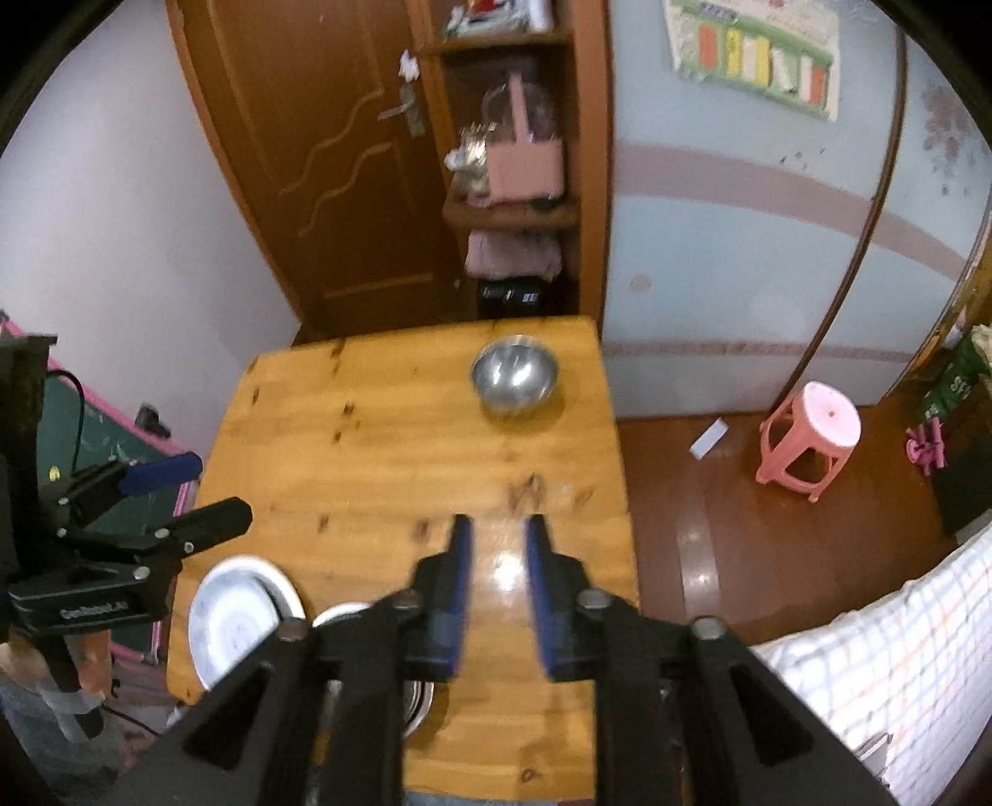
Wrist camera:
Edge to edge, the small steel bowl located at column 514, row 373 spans 0.108 m.
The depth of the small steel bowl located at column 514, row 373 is 0.494 m.
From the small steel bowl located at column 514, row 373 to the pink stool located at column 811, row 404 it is 0.977 m.
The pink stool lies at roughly 0.843 m from the camera.
